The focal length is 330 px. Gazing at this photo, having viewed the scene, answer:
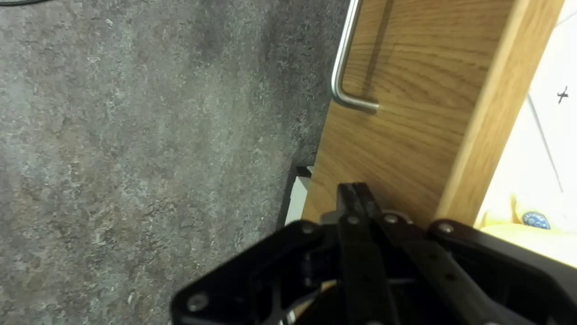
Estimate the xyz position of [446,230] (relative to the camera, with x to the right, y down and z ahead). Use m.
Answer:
(0.056, 0.024, 0.118)

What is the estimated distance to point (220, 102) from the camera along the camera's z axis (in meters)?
0.92

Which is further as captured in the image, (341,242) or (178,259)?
(178,259)

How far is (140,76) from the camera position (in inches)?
33.85

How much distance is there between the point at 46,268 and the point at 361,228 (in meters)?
1.17

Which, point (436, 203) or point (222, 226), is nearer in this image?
point (436, 203)

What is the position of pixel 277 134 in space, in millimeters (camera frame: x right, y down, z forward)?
(-37, -84, 976)

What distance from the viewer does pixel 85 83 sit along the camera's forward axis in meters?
0.84

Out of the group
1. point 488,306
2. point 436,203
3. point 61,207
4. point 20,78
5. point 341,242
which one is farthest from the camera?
point 61,207

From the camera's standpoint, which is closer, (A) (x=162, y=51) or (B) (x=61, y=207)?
(A) (x=162, y=51)

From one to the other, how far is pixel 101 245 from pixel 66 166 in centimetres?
25.3

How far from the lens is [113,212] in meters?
0.96

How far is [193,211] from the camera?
3.268 feet

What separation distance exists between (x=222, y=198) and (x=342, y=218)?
35.65 inches

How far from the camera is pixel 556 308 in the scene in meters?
0.09

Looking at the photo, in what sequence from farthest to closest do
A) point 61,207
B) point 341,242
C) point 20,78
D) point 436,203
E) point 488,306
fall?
point 61,207 → point 20,78 → point 436,203 → point 341,242 → point 488,306

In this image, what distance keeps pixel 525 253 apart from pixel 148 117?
925 millimetres

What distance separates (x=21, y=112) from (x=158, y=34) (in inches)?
15.80

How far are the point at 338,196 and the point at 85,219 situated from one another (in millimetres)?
1012

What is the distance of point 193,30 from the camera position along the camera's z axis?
0.85 meters

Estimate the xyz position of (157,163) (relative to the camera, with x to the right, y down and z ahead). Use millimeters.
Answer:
(-374, 2, 936)

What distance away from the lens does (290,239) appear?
113 mm

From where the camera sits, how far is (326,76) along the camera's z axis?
37.47 inches
